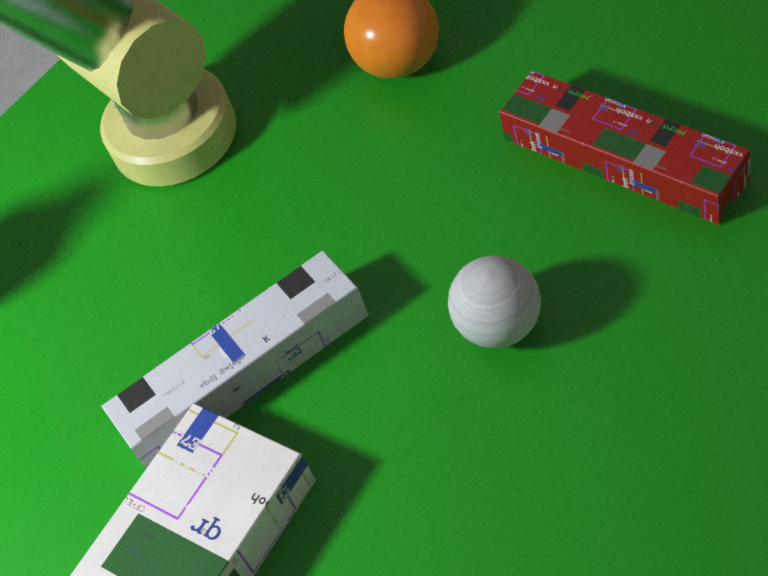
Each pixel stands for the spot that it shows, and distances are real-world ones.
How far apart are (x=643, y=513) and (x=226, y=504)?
263 millimetres

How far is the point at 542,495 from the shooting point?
0.889 metres

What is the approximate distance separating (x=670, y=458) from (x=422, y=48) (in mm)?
387

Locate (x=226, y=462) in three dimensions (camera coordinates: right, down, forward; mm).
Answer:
(-102, 113, 906)

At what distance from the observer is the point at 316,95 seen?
1.132 m

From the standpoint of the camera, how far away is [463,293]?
3.023ft

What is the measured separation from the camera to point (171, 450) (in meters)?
0.920

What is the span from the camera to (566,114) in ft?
3.351

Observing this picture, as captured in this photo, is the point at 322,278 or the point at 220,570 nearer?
the point at 220,570

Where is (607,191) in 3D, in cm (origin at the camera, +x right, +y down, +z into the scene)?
(16.3, -7.0, 101.5)

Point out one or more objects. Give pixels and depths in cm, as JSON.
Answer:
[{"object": "box", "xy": [240, 354], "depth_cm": 95.5}]

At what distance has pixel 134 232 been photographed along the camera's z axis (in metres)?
1.089

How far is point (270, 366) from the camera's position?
96.5cm

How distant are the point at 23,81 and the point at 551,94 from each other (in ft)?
5.029

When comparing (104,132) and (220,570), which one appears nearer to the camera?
(220,570)

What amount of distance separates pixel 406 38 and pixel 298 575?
0.424 meters

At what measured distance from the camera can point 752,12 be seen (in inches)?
42.69

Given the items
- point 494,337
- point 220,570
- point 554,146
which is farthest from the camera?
point 554,146
